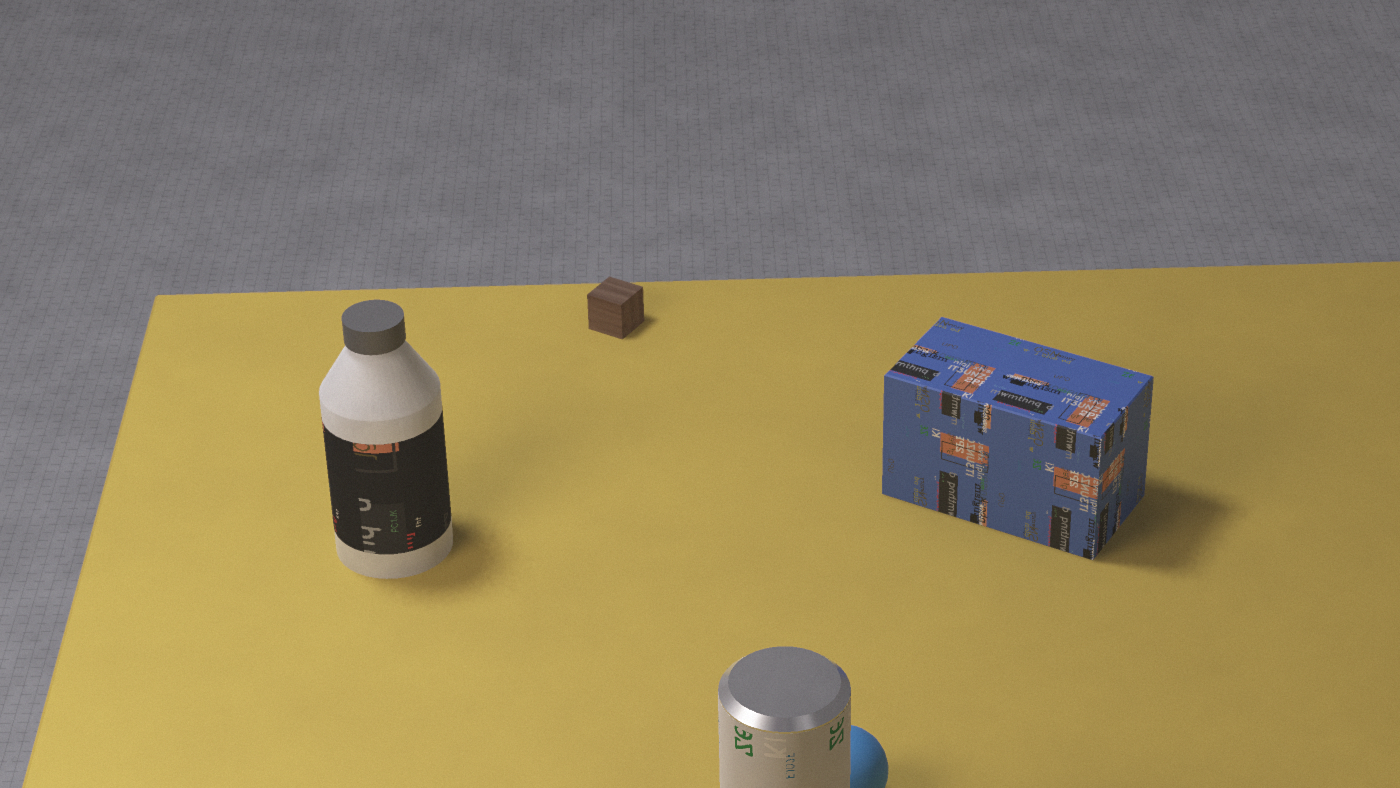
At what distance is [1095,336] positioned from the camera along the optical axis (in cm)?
159.8

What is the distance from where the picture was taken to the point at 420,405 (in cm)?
137.8

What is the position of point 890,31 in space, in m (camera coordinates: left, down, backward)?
(-0.224, -0.426, -3.354)

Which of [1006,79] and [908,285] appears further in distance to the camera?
[1006,79]

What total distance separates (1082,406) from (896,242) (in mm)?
1544

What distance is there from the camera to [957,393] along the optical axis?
1417 millimetres

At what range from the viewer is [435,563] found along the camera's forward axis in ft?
4.687

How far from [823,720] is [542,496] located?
38.9 centimetres

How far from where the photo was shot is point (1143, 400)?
142.3cm

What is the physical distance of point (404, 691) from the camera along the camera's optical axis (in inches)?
53.01

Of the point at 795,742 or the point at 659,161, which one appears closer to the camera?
the point at 795,742

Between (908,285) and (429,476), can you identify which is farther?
(908,285)

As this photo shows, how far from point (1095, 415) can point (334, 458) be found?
1.224 ft

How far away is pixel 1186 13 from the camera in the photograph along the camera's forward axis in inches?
133.00

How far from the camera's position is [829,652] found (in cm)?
136.5

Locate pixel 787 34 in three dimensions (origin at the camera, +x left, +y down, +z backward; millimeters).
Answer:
(-103, -423, -3352)

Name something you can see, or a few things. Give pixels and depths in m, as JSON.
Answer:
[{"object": "bottle", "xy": [385, 448], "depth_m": 1.378}]

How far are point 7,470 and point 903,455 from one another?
4.549ft
